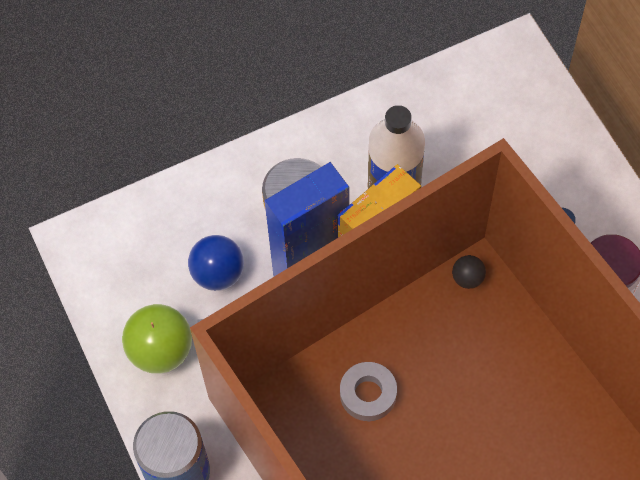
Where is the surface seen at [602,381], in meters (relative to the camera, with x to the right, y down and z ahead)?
(0.326, 0.163, 1.668)

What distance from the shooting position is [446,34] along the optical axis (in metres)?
2.942

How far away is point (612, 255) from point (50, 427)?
4.268 ft

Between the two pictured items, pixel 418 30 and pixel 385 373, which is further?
pixel 418 30

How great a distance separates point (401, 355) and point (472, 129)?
1.054 feet

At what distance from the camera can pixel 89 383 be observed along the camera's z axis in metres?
2.631

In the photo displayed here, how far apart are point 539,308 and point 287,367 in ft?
1.012

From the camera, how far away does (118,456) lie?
257.1cm

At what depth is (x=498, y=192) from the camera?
5.380 ft

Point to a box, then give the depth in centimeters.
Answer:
(305, 216), 156.3 centimeters

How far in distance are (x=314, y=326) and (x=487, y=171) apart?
26.8 cm

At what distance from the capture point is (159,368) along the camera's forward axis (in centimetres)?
165.3

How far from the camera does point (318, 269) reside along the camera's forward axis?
1530mm

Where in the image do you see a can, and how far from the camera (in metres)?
(170, 448), 1.543 metres

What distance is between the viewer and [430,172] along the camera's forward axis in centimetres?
180.5

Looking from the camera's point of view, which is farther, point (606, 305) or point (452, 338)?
point (452, 338)

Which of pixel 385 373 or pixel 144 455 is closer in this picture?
pixel 144 455

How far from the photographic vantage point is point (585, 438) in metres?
1.650

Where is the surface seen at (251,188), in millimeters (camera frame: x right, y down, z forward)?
(-85, -64, 1800)
